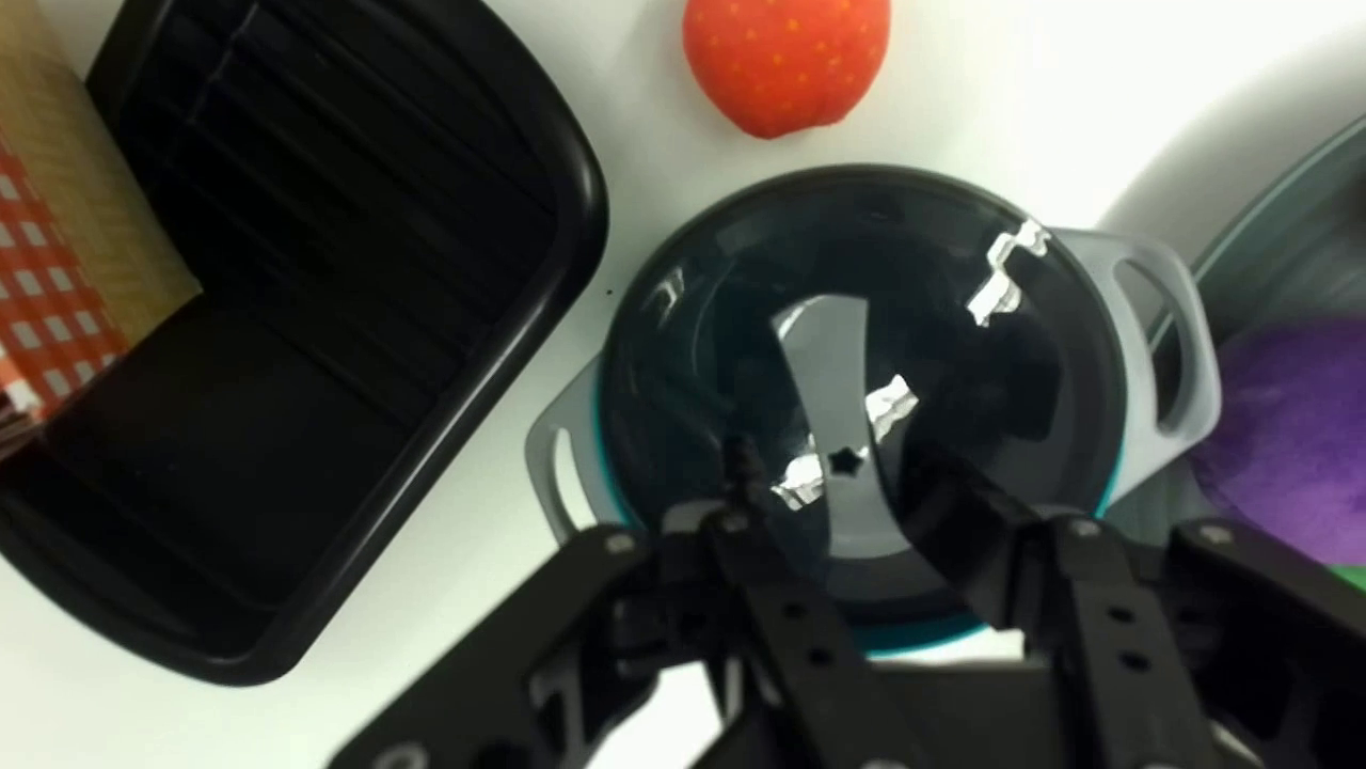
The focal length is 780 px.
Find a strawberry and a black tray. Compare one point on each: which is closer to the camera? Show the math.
Strawberry: at (789, 64), depth ≈ 19.3 cm
Black tray: at (245, 427), depth ≈ 28.6 cm
Comparison: 19.3 < 28.6
Closer to the camera: strawberry
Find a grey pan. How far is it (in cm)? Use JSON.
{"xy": [1281, 257], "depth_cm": 22.2}
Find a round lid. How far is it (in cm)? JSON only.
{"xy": [726, 300], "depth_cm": 16.4}
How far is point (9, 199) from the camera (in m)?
0.168
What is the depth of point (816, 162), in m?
0.239
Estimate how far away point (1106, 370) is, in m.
0.156
